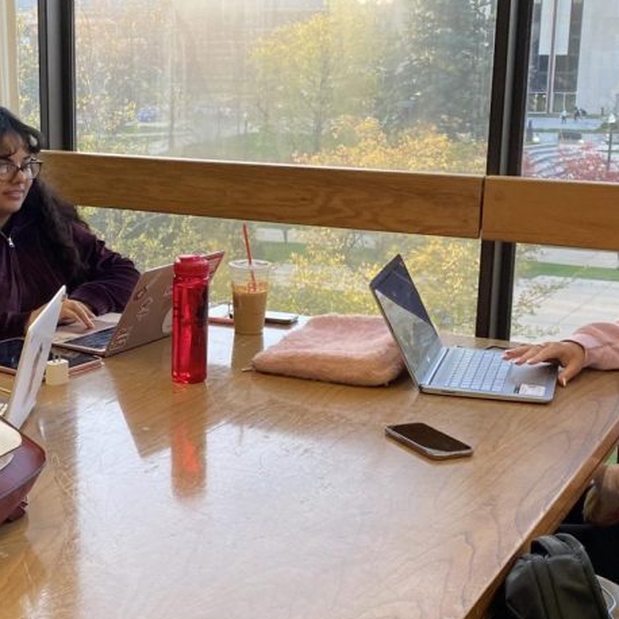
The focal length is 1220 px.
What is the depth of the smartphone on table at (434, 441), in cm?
174.5
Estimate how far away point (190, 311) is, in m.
2.02
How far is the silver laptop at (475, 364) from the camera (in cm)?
210.4
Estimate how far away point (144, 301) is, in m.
2.29
